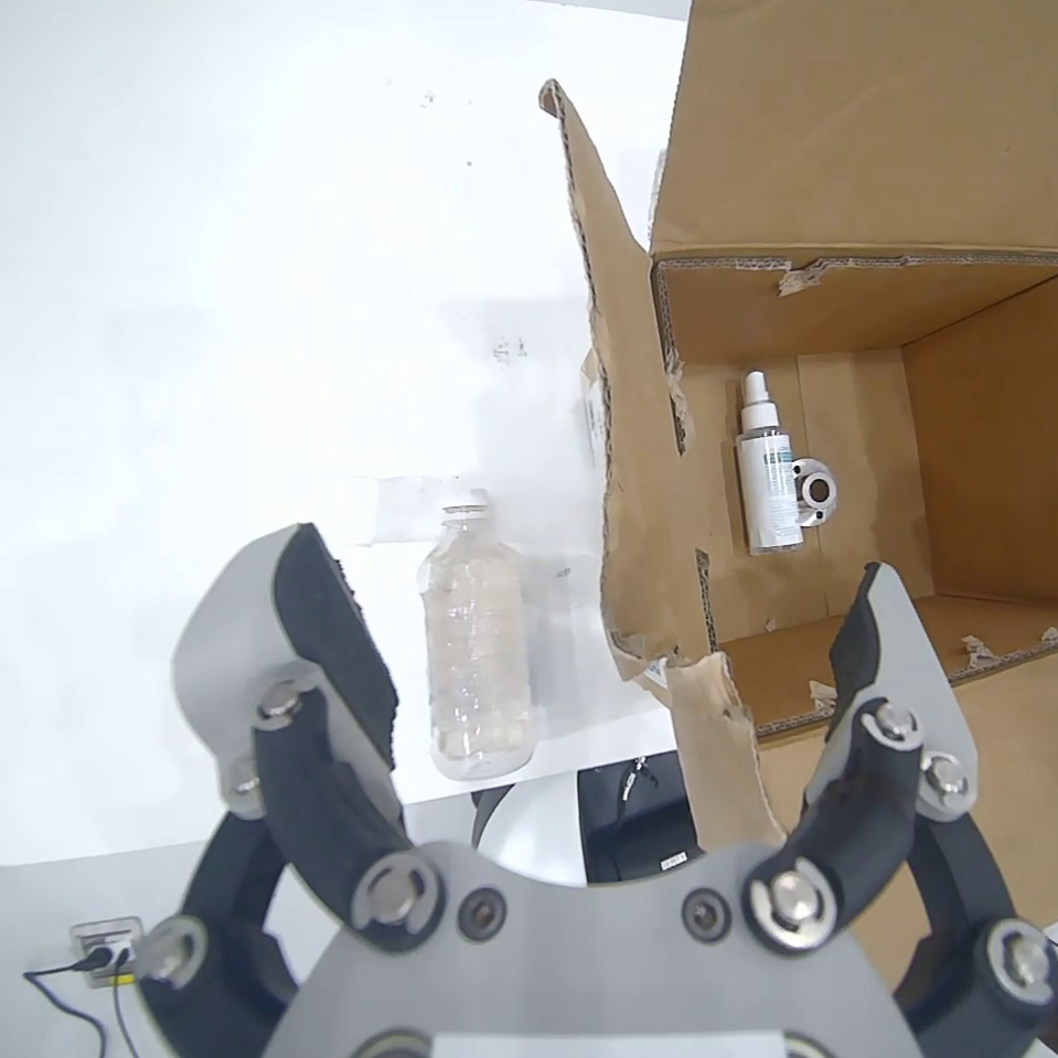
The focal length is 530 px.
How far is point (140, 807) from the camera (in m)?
0.32
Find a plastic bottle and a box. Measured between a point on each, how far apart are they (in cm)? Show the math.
Plastic bottle: at (479, 681), depth ≈ 34.2 cm
Box: at (900, 171), depth ≈ 23.7 cm
Difference in the image plane ≈ 34.4 cm
Depth difference = 34.2 − 23.7 = 10.5 cm
Distance = √(difference in the image plane² + depth difference²) = √(34.4² + 10.5²) = 36.0 cm
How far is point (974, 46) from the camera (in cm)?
19.5
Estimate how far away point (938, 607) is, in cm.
42.1
